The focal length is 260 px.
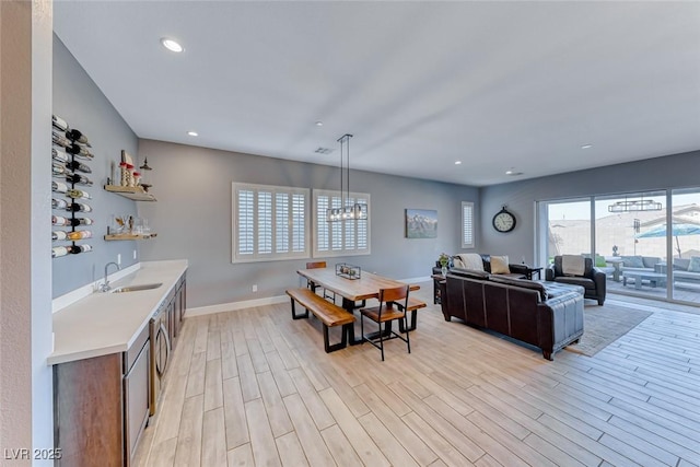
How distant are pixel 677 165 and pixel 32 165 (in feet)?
28.6

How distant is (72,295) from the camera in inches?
81.8

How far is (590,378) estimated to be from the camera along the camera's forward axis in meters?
2.55

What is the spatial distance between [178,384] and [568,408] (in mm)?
3506

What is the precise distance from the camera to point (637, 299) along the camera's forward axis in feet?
17.8

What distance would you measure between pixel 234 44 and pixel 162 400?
3065 mm

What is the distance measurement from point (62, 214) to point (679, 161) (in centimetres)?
915

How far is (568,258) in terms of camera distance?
5.56 meters

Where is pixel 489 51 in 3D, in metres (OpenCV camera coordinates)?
(1.15, -1.49, 2.10)

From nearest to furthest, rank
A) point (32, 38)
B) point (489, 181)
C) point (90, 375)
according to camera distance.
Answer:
point (32, 38), point (90, 375), point (489, 181)

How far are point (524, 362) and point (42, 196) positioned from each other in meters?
4.16

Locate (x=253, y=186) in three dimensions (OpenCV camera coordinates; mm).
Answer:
(-1844, -896, 4859)

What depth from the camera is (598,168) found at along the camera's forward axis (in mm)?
5906

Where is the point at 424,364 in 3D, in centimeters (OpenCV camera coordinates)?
(84, 147, 286)

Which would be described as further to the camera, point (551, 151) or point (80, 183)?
point (551, 151)

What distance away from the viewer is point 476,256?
597 cm

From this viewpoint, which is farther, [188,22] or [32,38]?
[188,22]

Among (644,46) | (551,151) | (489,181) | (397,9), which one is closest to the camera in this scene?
(397,9)

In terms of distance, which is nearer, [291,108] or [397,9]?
[397,9]

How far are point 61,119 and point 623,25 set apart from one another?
4.17 metres

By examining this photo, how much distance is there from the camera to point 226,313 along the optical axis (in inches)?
179

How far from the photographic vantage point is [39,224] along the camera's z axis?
1213mm

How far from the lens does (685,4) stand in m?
1.67
